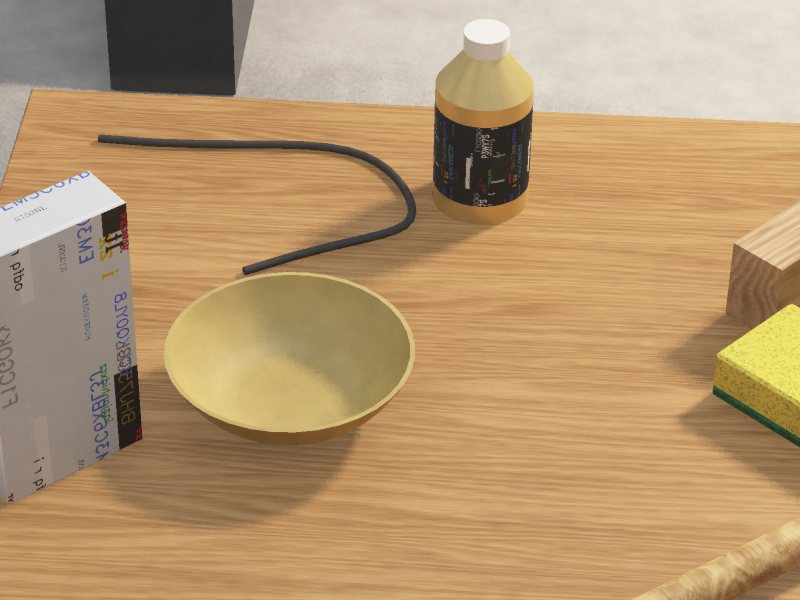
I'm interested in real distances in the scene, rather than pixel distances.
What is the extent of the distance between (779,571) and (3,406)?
448 mm

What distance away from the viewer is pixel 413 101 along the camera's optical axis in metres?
3.080

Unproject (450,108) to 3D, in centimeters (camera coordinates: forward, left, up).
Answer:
(163.6, -3.3, 12.5)

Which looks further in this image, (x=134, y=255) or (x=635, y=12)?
(x=635, y=12)

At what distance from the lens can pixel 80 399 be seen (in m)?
1.457

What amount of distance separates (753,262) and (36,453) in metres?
0.461

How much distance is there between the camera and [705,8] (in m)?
3.256

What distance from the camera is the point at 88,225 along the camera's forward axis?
54.73 inches

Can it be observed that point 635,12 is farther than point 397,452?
Yes

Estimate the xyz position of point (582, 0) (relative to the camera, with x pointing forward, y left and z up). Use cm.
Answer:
(326.8, -23.8, 39.0)

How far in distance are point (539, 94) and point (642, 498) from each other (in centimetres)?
166.2

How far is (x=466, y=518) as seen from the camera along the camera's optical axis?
1460 millimetres

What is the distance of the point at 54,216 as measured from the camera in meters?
1.388

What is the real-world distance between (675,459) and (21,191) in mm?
499

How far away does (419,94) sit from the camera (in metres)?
3.092

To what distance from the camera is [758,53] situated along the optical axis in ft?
10.412

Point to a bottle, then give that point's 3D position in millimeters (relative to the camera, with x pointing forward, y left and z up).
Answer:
(482, 129), at (1635, -54, 111)

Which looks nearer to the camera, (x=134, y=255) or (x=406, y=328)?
(x=406, y=328)
